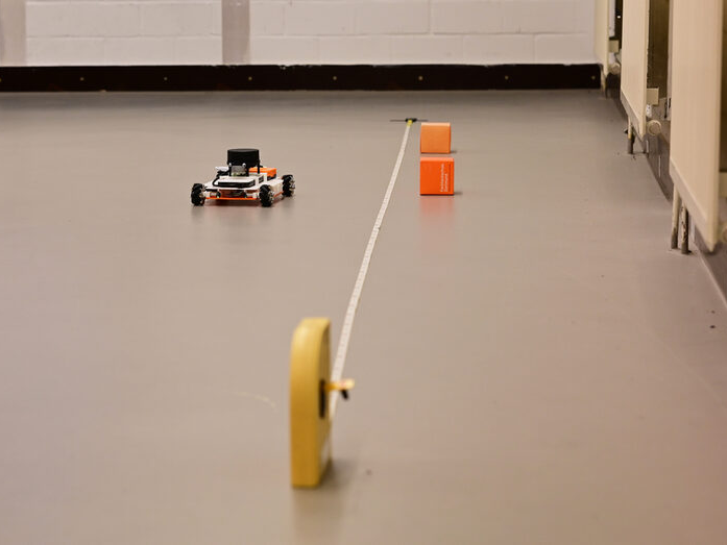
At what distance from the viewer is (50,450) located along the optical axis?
3.72 metres

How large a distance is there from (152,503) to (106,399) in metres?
0.88

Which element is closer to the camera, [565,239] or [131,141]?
[565,239]

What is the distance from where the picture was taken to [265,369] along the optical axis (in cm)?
448

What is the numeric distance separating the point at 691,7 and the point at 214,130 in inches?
281

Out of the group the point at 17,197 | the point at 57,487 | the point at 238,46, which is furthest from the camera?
the point at 238,46

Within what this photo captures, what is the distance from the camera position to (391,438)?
3.78 m

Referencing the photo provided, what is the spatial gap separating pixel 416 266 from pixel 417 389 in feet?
6.14

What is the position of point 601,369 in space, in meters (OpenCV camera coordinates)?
(0.51, 0.21, 4.45)

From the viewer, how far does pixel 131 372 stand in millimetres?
4466

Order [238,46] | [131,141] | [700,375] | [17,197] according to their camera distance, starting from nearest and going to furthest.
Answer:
[700,375], [17,197], [131,141], [238,46]

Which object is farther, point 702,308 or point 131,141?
point 131,141

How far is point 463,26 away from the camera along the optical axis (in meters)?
16.1

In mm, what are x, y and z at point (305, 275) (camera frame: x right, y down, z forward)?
(-165, 9, 5912)

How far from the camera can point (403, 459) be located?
3.61 m

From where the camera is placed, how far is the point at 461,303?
17.6 feet

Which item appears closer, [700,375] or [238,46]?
[700,375]

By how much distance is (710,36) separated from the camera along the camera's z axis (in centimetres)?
449

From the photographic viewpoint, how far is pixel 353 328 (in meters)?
4.99

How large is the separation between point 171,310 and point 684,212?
1.82 m

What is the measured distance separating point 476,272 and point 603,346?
126 centimetres

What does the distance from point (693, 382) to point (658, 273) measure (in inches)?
64.8

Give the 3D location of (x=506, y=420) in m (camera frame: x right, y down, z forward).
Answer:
(0.27, 0.28, 3.93)
